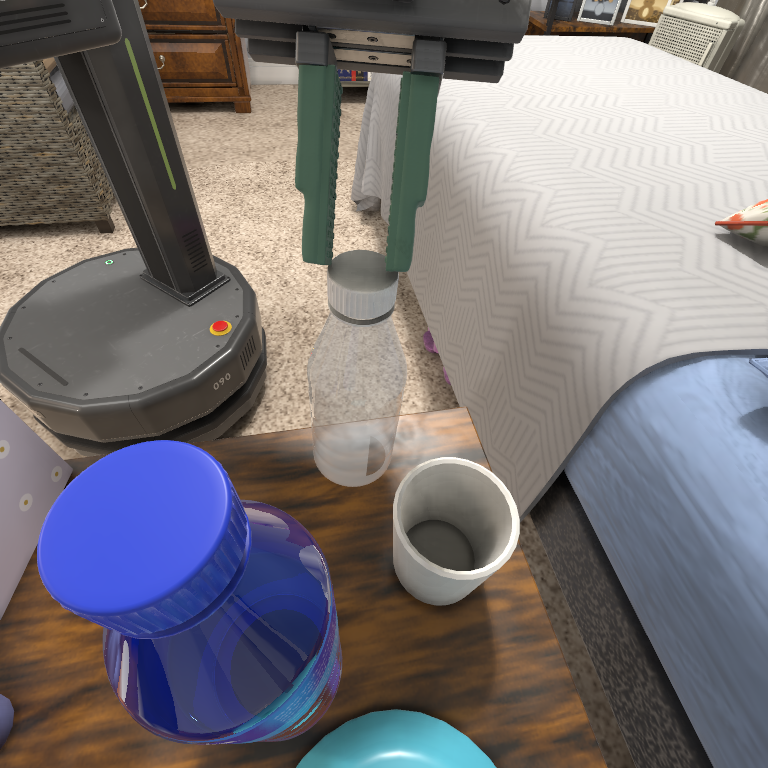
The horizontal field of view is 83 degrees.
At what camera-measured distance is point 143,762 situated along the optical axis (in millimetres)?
220

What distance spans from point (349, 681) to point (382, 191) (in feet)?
4.920

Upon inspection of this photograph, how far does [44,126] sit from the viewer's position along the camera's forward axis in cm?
132.7

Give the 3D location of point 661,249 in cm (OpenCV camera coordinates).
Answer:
(35.0, -17.0, 54.9)

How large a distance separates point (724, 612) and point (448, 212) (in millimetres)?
786

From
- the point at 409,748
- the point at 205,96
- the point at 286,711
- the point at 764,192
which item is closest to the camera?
the point at 286,711

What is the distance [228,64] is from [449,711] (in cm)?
281.1

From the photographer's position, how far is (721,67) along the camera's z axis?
6.560 ft

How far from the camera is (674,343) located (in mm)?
443

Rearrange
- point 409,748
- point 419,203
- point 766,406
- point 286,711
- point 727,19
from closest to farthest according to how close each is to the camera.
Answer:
point 286,711 → point 419,203 → point 409,748 → point 766,406 → point 727,19

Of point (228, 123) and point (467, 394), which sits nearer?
point (467, 394)

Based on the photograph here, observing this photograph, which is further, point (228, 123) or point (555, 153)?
point (228, 123)

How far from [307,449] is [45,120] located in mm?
1610

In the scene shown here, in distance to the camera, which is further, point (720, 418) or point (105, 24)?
point (105, 24)

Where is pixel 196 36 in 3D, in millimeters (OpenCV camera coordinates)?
(-908, -1683, 2107)

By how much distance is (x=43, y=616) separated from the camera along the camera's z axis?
25.8 centimetres

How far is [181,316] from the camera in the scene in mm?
999

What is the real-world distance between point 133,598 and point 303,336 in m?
1.286

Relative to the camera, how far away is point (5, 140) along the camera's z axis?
4.370 feet

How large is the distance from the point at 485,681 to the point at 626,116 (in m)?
1.057

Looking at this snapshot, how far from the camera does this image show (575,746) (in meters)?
0.232

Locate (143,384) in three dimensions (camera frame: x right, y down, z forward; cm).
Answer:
(-48.1, 0.1, 87.0)

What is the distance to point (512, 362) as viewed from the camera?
27.61 inches
